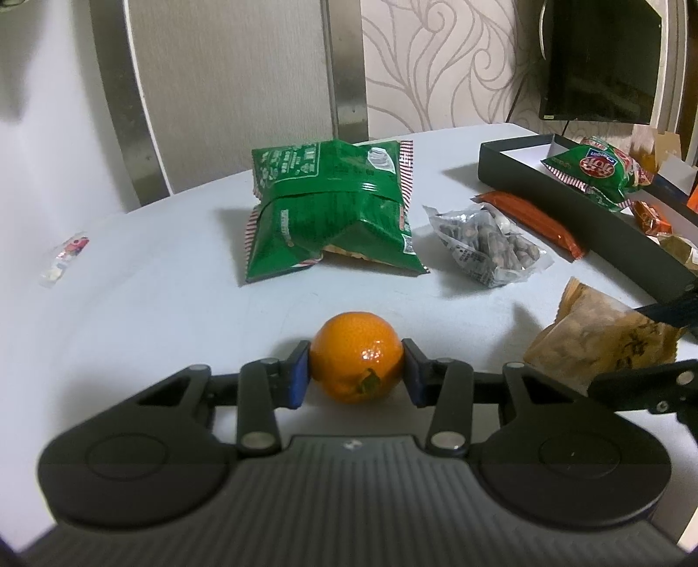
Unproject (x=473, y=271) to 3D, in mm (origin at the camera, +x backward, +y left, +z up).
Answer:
(-206, -80, 0)

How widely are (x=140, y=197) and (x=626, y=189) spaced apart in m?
0.618

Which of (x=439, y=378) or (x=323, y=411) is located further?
(x=323, y=411)

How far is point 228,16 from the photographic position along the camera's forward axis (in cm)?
31.5

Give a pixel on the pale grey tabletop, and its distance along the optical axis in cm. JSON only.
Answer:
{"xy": [152, 305], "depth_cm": 21.4}

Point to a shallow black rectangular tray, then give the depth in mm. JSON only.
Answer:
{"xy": [610, 227], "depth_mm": 204}

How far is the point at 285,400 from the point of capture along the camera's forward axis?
10.5cm

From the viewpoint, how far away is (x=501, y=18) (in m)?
0.494

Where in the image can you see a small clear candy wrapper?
(65, 257)

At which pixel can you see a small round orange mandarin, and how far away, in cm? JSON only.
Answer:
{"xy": [357, 362], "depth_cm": 12.4}

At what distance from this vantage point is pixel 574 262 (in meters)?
0.221

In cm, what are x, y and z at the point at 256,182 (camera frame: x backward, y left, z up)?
(-23.2, 7.3, 6.8)

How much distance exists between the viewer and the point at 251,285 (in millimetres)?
225

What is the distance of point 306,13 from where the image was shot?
35.2 centimetres

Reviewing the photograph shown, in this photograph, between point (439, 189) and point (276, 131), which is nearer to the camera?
point (439, 189)

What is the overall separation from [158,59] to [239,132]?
17.5 cm

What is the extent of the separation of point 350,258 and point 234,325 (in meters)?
0.097

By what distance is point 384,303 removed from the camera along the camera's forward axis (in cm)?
20.5

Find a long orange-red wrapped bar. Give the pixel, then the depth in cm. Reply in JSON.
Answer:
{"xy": [530, 223], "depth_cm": 25.4}

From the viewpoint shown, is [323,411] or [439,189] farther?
[439,189]

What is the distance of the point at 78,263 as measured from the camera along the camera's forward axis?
0.269 metres

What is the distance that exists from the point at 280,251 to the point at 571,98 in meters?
0.827
